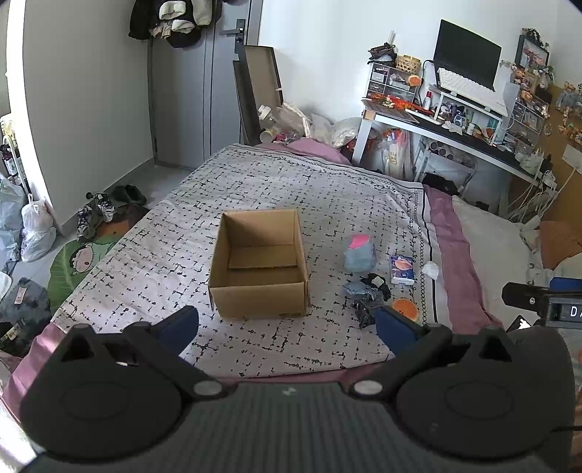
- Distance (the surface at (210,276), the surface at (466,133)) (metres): 1.24
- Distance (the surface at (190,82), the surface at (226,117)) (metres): 0.34
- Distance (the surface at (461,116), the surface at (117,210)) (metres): 1.84
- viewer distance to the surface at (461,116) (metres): 1.03
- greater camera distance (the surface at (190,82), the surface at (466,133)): surface at (190,82)
